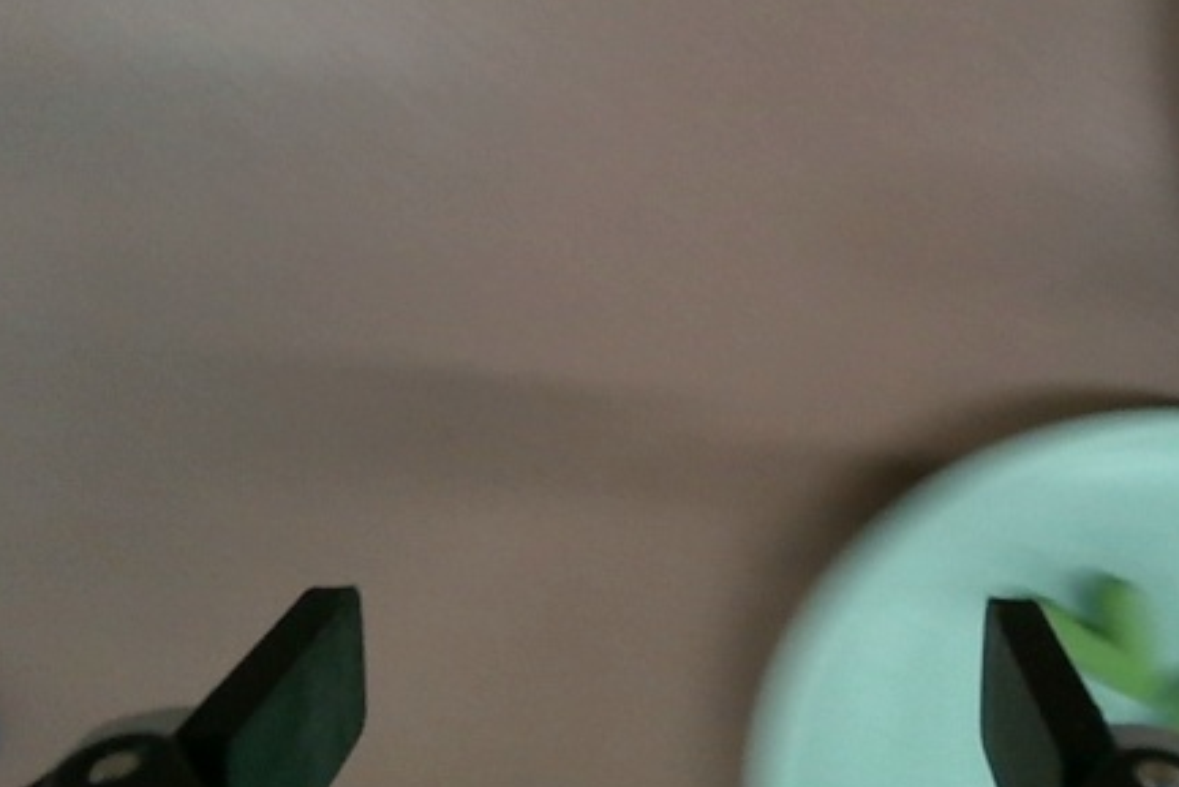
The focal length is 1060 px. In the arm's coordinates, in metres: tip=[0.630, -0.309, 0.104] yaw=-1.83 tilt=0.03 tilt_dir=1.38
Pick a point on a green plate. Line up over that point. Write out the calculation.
Green plate: pixel (954, 731)
Going straight down, the gripper lands at: (715, 456)
Gap right in the picture ≈ 0.059 m
Gap up in the picture ≈ -0.071 m
Picture right, in the arm's axes = (cos(yaw), sin(yaw)) = (cos(-1.83), sin(-1.83)) = (-0.256, -0.967)
Picture up, in the arm's axes = (-sin(yaw), cos(yaw)) = (0.967, -0.256)
Move = gap right × picture right + gap up × picture up = 0.059 × (-0.256, -0.967) + (-0.071) × (0.967, -0.256) = (-0.084, -0.039) m
Goal = tip + move = (0.630, -0.309) + (-0.084, -0.039) = (0.546, -0.348) m
Length of the move = √((-0.084)² + (-0.039)²) = 0.093 m
Lined up before moving (within 0.02 m)? 0.093 ≥ 0.02, so no
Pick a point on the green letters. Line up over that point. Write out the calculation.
Green letters: pixel (1144, 673)
Going straight down, the gripper lands at: (715, 456)
Gap right in the picture ≈ 0.107 m
Gap up in the picture ≈ -0.055 m
Picture right, in the arm's axes = (cos(yaw), sin(yaw)) = (cos(-1.83), sin(-1.83)) = (-0.256, -0.967)
Picture up, in the arm's axes = (-sin(yaw), cos(yaw)) = (0.967, -0.256)
Move = gap right × picture right + gap up × picture up = 0.107 × (-0.256, -0.967) + (-0.055) × (0.967, -0.256) = (-0.081, -0.089) m
Goal = tip + move = (0.630, -0.309) + (-0.081, -0.089) = (0.549, -0.398) m
Length of the move = √((-0.081)² + (-0.089)²) = 0.120 m
Lined up before moving (within 0.02 m)? 0.120 ≥ 0.02, so no
